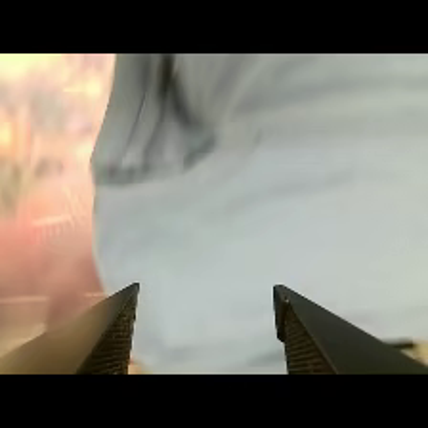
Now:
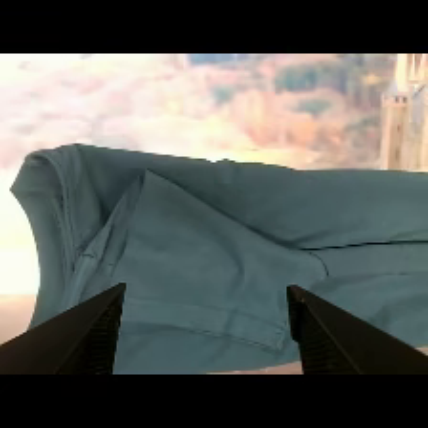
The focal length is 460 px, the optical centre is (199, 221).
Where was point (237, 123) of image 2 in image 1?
out of view
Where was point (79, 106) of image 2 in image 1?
out of view
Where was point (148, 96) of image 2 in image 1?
out of view
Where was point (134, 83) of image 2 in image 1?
out of view
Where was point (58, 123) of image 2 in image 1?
out of view
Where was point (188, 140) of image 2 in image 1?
out of view
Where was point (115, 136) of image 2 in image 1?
out of view
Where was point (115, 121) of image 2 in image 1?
out of view
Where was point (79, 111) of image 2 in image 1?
out of view
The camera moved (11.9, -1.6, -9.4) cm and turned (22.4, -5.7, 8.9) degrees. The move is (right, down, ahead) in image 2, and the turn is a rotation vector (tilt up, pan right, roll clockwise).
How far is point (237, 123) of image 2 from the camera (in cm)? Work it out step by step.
Same point in image 1: out of view, so can't triangulate
Estimated depth ≈ 39.7 cm
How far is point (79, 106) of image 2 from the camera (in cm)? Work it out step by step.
Same point in image 1: out of view, so can't triangulate
Estimated depth ≈ 35.8 cm
